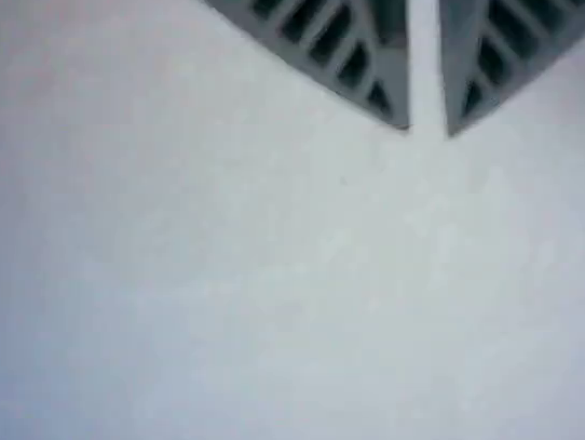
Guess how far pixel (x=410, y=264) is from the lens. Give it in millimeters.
193 mm
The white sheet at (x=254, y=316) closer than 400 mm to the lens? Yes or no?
yes
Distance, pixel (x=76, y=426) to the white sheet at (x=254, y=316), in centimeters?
6.7 cm
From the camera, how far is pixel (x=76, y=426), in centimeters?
15.1 cm
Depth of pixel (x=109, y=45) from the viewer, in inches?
8.7 in
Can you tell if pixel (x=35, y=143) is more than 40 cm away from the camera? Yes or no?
no
